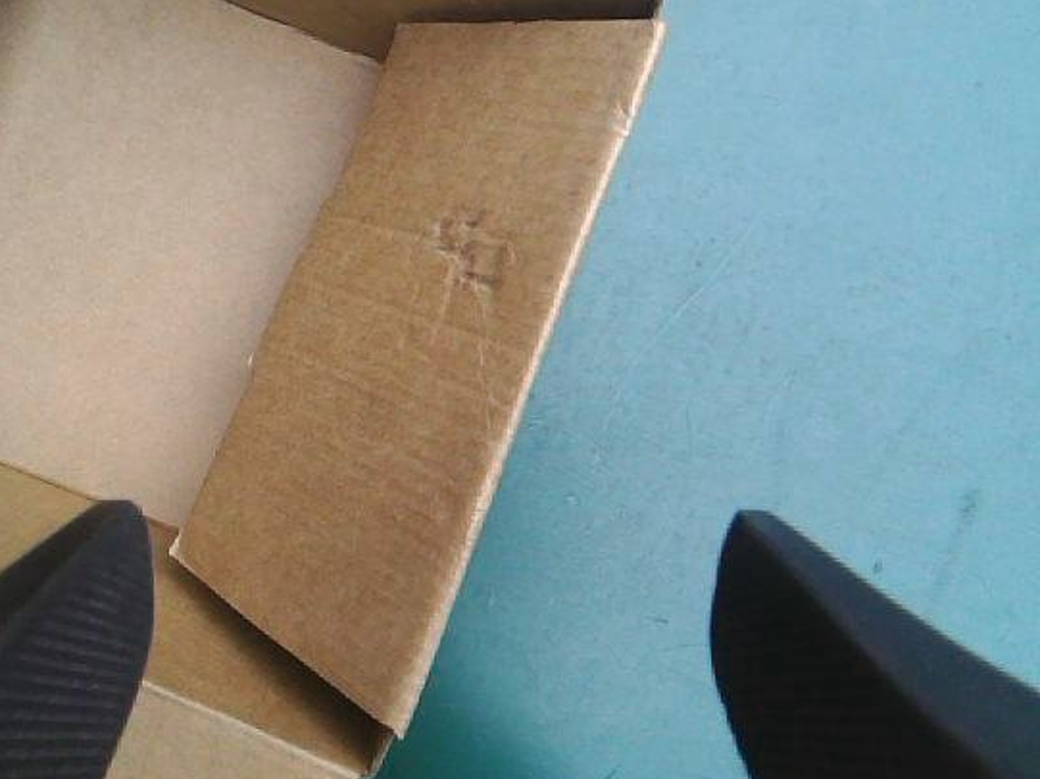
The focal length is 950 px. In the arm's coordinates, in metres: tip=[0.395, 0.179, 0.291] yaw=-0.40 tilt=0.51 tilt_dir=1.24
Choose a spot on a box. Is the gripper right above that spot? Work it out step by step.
Box: at (99, 295)
Where the gripper would land: (441, 531)
Offset right in the image ≈ -0.122 m
Offset up in the image ≈ 0.069 m
Image right, in the arm's axes = (cos(yaw), sin(yaw)) = (cos(-0.40), sin(-0.40)) = (0.921, -0.389)
Image up, in the arm's axes = (-sin(yaw), cos(yaw)) = (0.389, 0.921)
Move = offset right × image right + offset up × image up = -0.122 × (0.921, -0.389) + 0.069 × (0.389, 0.921) = (-0.086, 0.111) m
Target = tip + move = (0.395, 0.179) + (-0.086, 0.111) = (0.309, 0.290) m
Length of the move = √((-0.086)² + 0.111²) = 0.140 m
Lined up (within 0.02 m)? 0.140 ≥ 0.02, so no
